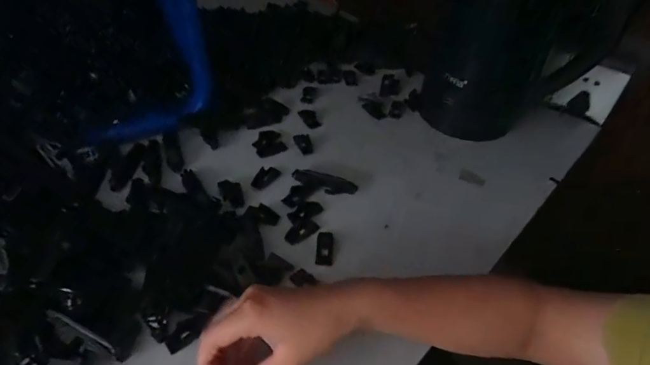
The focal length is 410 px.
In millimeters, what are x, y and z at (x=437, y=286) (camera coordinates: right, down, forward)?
(99, 91, 362)

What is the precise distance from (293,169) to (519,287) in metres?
0.291

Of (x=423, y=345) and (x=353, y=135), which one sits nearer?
(x=423, y=345)

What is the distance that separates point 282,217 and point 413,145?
0.724 ft

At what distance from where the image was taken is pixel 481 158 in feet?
1.955

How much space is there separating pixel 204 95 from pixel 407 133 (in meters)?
0.297

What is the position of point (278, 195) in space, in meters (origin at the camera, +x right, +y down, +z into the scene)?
(-0.057, 0.016, 0.505)

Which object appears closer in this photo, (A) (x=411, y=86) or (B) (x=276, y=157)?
(B) (x=276, y=157)

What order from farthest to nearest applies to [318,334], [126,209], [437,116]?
[437,116] → [126,209] → [318,334]

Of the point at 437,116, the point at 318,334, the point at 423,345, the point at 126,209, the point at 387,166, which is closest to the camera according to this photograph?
the point at 318,334

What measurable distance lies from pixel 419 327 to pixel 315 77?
510 millimetres

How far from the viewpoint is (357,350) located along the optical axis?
36.4 centimetres

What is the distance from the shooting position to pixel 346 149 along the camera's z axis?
0.559 meters

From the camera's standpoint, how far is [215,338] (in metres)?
0.310

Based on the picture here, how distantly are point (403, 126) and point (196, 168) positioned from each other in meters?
0.302

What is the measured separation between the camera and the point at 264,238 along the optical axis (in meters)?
0.455

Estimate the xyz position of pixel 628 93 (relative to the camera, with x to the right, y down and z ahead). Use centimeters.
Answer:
(45.6, -13.3, 62.1)

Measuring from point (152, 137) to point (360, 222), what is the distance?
30.5 cm

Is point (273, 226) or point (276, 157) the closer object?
point (273, 226)

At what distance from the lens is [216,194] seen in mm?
501

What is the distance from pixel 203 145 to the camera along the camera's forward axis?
1.831 ft

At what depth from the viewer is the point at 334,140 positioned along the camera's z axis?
1.887ft

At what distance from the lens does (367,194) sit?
516 mm
